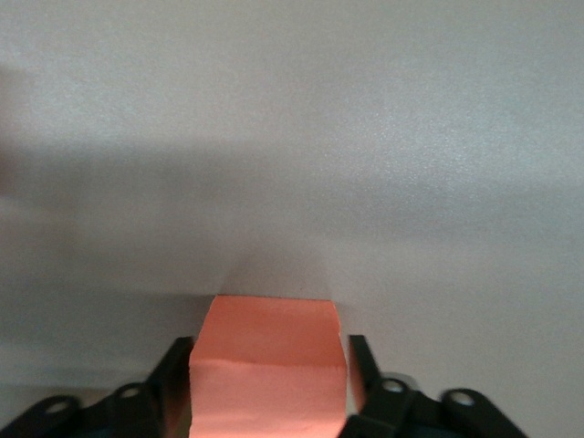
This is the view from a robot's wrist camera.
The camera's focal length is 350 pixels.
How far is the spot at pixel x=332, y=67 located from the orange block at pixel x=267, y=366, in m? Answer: It's about 0.134 m.
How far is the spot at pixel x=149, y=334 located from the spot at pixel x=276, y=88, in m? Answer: It's about 0.142 m.
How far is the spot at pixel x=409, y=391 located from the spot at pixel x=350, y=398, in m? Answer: It's about 0.097 m.
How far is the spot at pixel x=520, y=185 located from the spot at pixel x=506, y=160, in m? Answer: It's about 0.015 m.
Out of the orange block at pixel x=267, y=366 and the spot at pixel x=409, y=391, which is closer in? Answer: The spot at pixel x=409, y=391 is closer.
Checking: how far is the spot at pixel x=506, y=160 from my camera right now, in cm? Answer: 17.6 cm or so.
